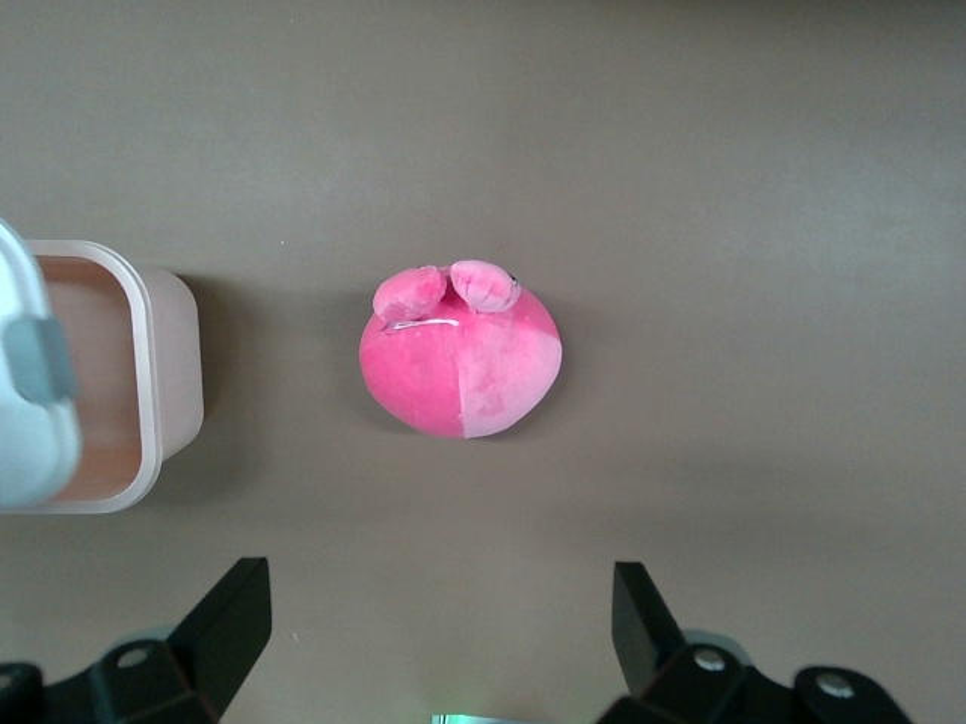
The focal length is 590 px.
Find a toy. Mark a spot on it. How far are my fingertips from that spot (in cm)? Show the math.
Where the fingertips would meet: at (448, 576), depth ≈ 16.4 cm
Toy: at (461, 350), depth ≈ 48.3 cm
Ahead = object depth - fingertip depth = 48.3 - 16.4 = 31.9 cm
Right of the fingertips ≈ -1.0 cm
Down from the fingertips ≈ -7.1 cm
Distance = √(ahead² + right² + down²) = √(31.9² + (-1.0)² + (-7.1)²) = 32.7 cm
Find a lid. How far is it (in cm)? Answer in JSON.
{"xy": [38, 418], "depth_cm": 41.4}
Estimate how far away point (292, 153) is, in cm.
59.8
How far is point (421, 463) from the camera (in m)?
0.642
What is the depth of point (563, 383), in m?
0.626
